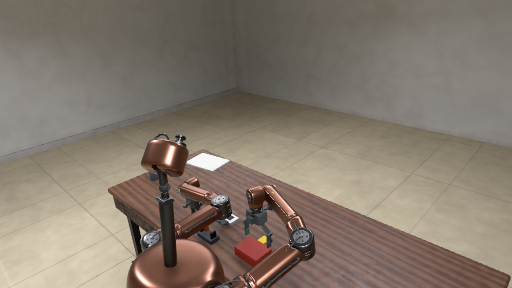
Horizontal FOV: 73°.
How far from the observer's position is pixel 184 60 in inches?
285.43

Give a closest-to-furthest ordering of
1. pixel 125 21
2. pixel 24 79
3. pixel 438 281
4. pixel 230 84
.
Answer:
pixel 438 281 < pixel 24 79 < pixel 125 21 < pixel 230 84

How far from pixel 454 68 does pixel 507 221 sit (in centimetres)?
257.7

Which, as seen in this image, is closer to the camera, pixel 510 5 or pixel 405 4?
pixel 510 5

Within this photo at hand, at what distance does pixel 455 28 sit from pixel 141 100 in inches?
216.69

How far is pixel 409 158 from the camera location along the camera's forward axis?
15.681 ft

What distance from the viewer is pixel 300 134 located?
18.990 feet

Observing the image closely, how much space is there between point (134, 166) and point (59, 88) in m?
2.042

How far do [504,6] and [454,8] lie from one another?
593 millimetres

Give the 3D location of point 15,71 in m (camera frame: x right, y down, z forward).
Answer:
(-3.625, -1.093, 5.171)

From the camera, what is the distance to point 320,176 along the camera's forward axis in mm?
4443

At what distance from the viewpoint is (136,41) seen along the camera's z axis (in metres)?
6.402

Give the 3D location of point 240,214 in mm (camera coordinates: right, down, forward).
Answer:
(-108, 492, 2394)

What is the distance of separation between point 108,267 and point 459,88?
521.9 centimetres

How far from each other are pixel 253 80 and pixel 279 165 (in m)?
3.848

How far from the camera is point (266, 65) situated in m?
7.715

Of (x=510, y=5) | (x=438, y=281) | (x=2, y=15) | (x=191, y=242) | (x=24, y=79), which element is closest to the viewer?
(x=191, y=242)

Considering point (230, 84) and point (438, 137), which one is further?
point (230, 84)

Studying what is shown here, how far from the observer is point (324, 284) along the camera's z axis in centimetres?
178.5

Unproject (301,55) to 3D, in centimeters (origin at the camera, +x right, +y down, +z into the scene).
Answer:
(92.3, -179.6, 696.1)

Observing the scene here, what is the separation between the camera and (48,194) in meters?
4.374

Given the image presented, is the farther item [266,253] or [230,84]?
[230,84]

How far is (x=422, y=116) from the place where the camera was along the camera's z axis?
5.663 metres
